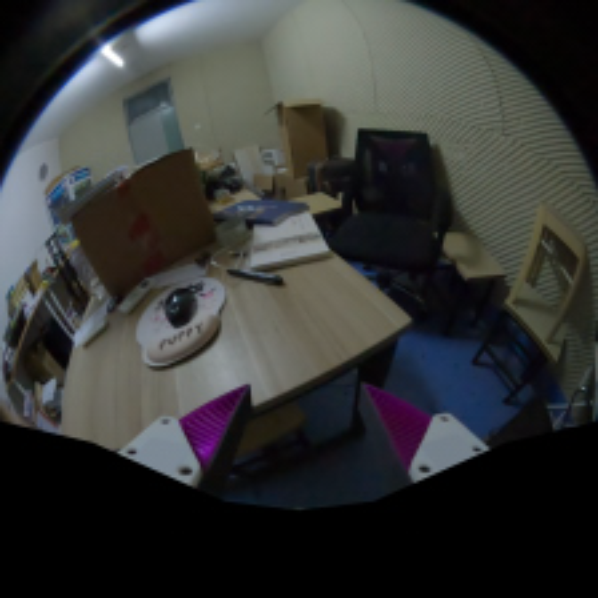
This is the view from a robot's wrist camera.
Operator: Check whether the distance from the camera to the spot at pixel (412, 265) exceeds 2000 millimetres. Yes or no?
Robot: no
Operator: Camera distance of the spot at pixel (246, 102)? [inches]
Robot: about 109.8 inches
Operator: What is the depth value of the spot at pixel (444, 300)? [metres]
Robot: about 1.219 metres
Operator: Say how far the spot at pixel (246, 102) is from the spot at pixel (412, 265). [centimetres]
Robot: about 392.9 centimetres
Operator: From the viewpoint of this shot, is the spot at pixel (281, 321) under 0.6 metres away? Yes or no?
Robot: yes
